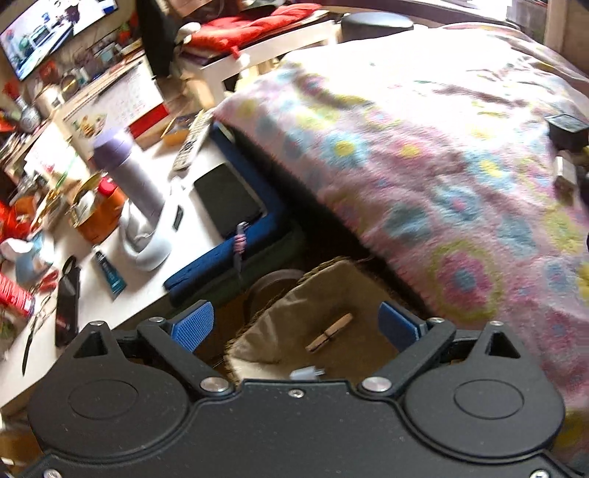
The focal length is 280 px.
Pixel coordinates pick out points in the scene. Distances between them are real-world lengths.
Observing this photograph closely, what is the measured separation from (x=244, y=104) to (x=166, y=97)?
17.25 inches

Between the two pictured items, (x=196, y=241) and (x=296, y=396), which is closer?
(x=296, y=396)

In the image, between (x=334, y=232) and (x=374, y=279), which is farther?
(x=334, y=232)

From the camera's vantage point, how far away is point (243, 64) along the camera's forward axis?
0.60 metres

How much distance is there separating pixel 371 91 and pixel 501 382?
413 mm

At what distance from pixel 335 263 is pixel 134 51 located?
2594 millimetres

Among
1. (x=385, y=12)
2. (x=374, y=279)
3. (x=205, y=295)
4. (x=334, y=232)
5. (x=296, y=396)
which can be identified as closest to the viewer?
(x=296, y=396)

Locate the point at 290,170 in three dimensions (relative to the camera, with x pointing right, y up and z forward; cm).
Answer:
(-1.0, 9.7, 37.6)

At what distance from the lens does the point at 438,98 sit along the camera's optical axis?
327 mm

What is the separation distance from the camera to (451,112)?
30.1cm

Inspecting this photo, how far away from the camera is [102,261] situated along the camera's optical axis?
0.41 metres

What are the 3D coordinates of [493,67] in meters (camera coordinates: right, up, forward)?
(0.415, 0.365, 0.381)

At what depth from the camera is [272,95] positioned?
1.444 ft

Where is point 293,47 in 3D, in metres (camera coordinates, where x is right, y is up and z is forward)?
(-0.010, 0.557, 0.657)

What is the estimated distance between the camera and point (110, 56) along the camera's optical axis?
5.528ft

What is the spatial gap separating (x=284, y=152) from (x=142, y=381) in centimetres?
36.6

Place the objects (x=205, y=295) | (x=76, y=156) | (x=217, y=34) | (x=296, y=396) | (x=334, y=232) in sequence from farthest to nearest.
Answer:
(x=217, y=34) → (x=76, y=156) → (x=205, y=295) → (x=334, y=232) → (x=296, y=396)

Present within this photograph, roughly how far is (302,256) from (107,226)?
382mm

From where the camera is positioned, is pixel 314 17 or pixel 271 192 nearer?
pixel 271 192

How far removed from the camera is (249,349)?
0.28 metres

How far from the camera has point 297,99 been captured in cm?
41.5

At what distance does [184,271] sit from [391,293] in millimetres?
277

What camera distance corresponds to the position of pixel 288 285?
0.995ft
